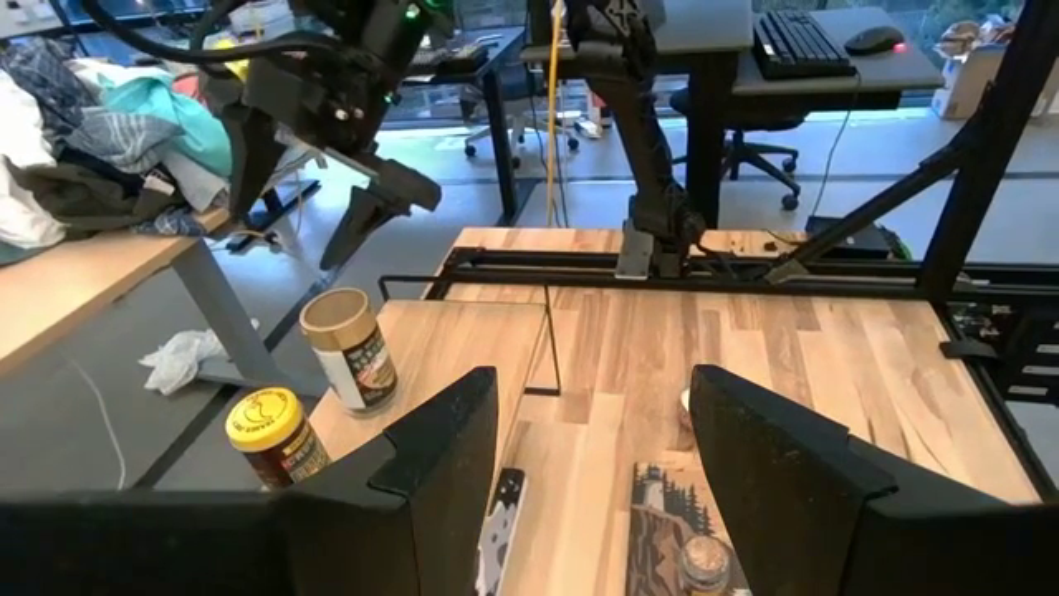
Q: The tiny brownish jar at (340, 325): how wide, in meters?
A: 0.054 meters
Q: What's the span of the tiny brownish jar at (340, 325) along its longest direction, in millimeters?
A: 112 millimeters
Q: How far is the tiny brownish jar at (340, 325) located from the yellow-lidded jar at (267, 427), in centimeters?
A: 10.3 centimeters
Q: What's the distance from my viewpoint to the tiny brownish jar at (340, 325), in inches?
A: 17.1 inches
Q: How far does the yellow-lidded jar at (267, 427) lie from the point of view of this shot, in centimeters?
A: 35.7 centimeters
